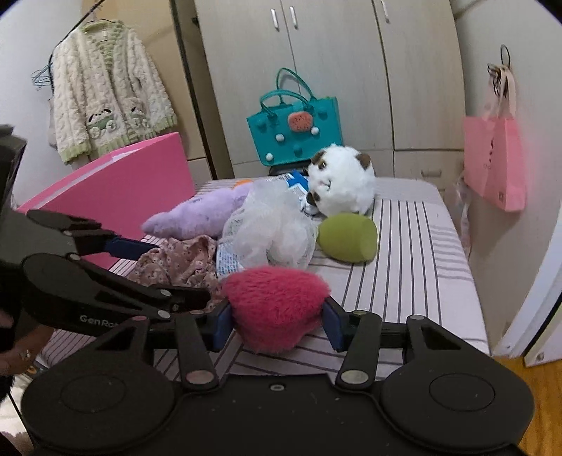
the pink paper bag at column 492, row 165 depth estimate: 21.5 inches
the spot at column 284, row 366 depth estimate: 5.5 inches
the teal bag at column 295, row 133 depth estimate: 31.8 inches
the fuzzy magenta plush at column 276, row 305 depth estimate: 5.2 inches
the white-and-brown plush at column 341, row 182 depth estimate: 8.9 inches
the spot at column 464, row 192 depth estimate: 32.6 inches
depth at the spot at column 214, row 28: 29.8 inches
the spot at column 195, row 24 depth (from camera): 36.7 inches
